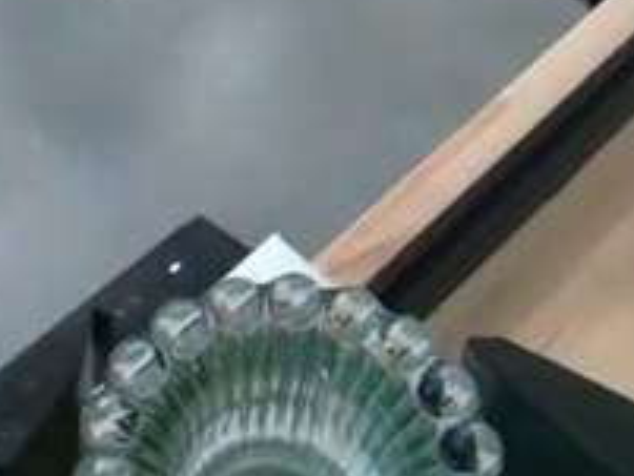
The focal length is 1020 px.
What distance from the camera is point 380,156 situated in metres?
1.509

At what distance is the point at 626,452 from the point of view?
0.264 ft

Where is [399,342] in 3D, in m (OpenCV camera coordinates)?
(0.008, 0.010, 0.101)

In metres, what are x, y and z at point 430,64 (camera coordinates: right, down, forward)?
(0.168, -0.267, 1.604)

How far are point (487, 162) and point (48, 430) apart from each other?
0.333 meters

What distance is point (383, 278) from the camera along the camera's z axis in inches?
14.67

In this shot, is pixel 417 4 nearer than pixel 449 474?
No

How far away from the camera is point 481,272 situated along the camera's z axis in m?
0.392

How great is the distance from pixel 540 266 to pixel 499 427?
304 millimetres

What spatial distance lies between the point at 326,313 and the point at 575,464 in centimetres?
2.9

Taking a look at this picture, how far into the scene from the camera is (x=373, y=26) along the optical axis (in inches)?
64.69

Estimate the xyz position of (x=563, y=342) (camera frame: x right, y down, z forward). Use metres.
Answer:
(0.086, 0.037, 0.379)

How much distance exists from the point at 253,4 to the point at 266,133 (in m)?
0.264

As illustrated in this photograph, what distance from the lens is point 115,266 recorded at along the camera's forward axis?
139.2cm

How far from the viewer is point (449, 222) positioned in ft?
1.281

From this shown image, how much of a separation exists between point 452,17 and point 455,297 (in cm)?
133.4

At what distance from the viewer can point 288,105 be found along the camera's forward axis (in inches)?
61.10

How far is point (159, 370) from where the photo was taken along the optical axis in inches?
3.85

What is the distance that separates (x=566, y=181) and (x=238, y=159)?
1.108 metres
